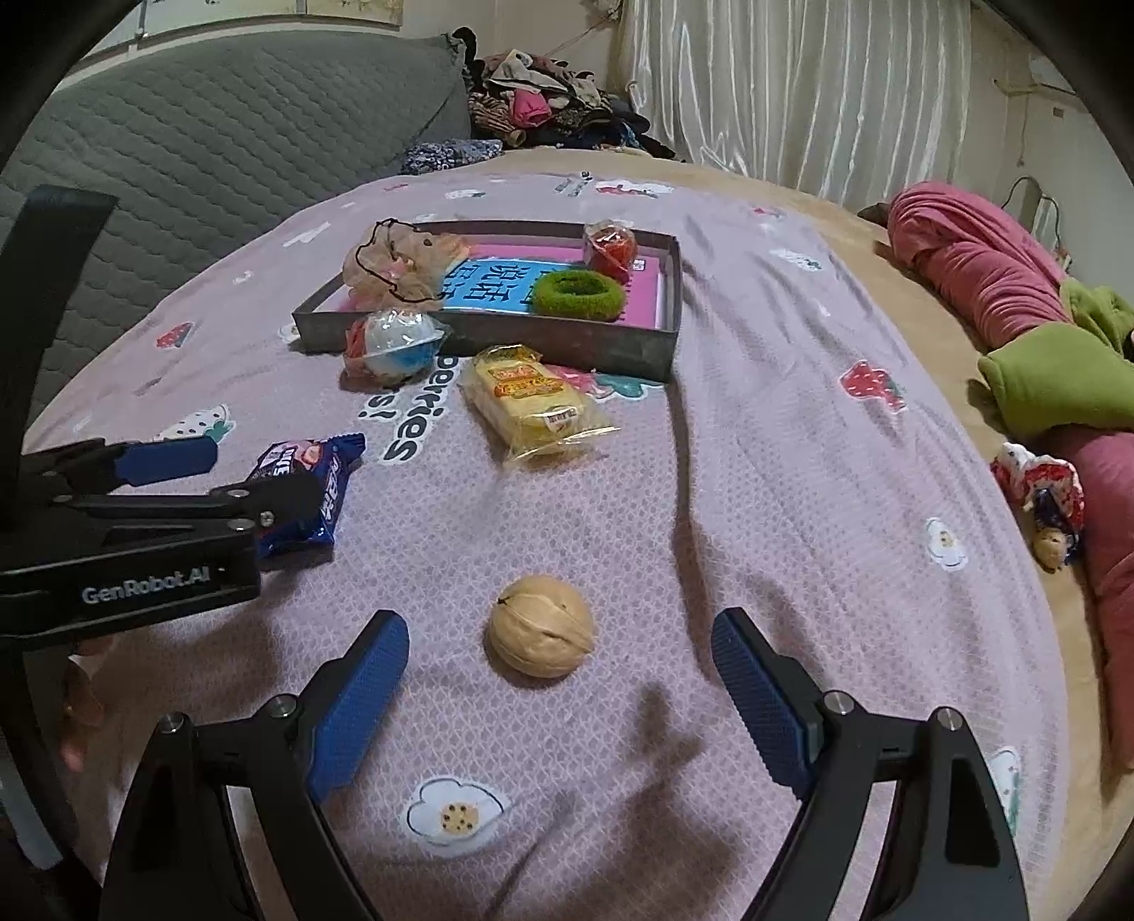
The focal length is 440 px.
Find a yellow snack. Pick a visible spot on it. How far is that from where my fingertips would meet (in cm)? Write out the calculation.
Where the fingertips would meet: pixel (567, 615), depth: about 12.9 cm
Yellow snack: pixel (533, 407), depth: about 19.5 cm
Forward = object depth - fingertip depth = 19.5 - 12.9 = 6.6 cm
Right of the fingertips: about -1.5 cm
Down from the fingertips: about -7.6 cm
Total distance = sqrt(forward^2 + right^2 + down^2) = sqrt(6.6^2 + (-1.5)^2 + (-7.6)^2) = 10.2 cm
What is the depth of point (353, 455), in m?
0.202
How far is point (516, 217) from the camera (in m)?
0.482
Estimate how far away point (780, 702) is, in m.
0.073
